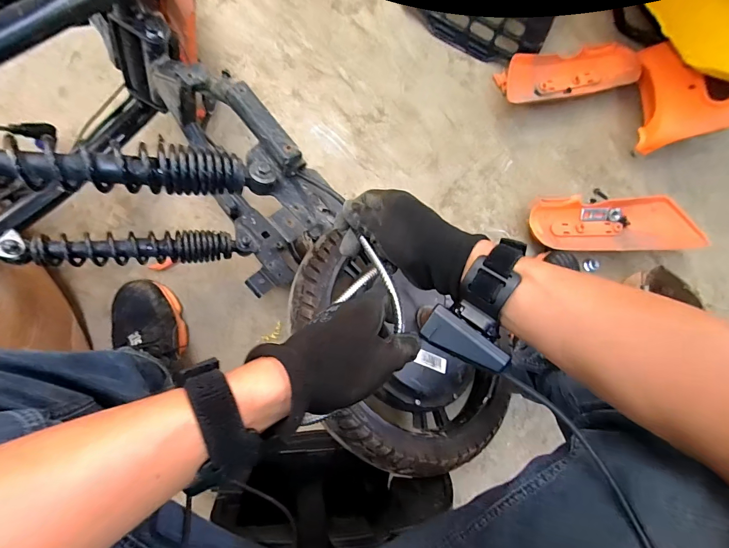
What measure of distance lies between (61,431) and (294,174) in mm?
311

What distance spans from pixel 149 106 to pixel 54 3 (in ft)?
0.672

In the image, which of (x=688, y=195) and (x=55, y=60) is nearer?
(x=55, y=60)

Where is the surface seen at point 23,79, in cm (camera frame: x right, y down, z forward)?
(-59.2, -33.8, 63.2)

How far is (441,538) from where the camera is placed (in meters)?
0.323

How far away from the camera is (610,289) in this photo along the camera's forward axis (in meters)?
0.232

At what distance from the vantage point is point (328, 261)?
1.625ft

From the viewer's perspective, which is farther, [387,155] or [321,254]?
[387,155]

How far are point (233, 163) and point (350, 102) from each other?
0.428 metres

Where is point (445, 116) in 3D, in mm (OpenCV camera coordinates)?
(164, -320, 739)

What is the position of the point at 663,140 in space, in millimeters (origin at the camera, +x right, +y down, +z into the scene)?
(585, -261, 712)

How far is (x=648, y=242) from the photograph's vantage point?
2.444ft

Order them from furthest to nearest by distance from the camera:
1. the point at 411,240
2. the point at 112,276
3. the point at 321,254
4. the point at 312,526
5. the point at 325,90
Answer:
the point at 325,90 → the point at 112,276 → the point at 321,254 → the point at 312,526 → the point at 411,240

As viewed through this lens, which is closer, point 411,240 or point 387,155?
point 411,240

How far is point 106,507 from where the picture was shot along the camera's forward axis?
163 millimetres

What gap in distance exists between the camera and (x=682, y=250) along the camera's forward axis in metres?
0.760

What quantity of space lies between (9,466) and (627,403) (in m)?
0.318

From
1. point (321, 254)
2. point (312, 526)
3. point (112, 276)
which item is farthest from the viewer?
point (112, 276)

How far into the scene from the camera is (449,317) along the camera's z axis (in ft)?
0.962

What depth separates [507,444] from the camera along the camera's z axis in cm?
66.0

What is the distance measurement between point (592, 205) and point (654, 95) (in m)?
0.252

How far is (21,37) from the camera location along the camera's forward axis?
340 mm

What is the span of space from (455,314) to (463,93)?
0.621 m
